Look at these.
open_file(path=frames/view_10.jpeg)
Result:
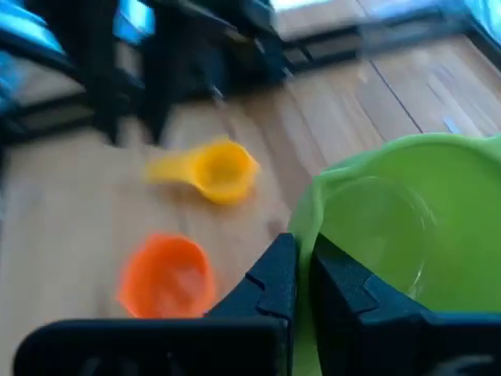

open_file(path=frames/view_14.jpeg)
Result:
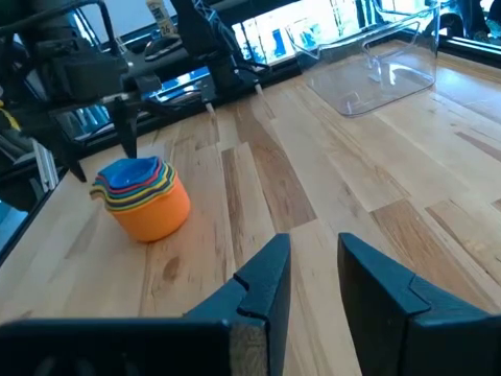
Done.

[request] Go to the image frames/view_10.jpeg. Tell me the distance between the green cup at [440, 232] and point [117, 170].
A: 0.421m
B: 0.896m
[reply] A
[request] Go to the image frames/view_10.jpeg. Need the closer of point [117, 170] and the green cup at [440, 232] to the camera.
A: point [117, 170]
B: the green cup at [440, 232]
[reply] B
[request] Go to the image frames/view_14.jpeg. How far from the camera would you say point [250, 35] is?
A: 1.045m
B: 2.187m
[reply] A
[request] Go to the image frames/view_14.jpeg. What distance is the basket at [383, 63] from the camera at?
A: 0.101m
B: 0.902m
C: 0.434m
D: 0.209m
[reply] C
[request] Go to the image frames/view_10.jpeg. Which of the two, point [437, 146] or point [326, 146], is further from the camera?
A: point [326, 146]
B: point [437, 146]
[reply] A
